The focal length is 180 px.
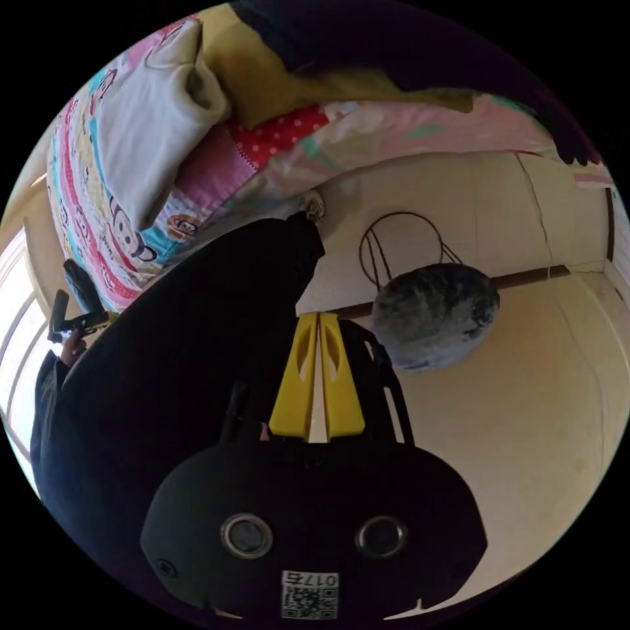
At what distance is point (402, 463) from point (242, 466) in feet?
0.156

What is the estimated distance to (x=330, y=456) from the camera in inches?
1.74

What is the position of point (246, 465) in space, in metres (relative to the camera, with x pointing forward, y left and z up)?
(0.040, 0.020, -0.044)

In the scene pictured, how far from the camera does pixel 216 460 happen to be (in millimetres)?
41

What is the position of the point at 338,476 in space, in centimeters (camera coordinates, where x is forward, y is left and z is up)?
(3.9, -0.7, -4.4)

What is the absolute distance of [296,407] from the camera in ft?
0.209

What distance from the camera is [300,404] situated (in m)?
0.065

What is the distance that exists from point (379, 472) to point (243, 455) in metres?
0.040

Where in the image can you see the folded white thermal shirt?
(147, 139)

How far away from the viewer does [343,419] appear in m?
0.060

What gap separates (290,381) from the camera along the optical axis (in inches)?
2.89

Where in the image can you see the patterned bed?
(91, 215)

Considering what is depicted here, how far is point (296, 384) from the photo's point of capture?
7.2 cm

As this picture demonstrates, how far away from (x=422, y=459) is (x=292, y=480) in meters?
0.040

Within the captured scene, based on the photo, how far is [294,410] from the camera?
6.3 centimetres
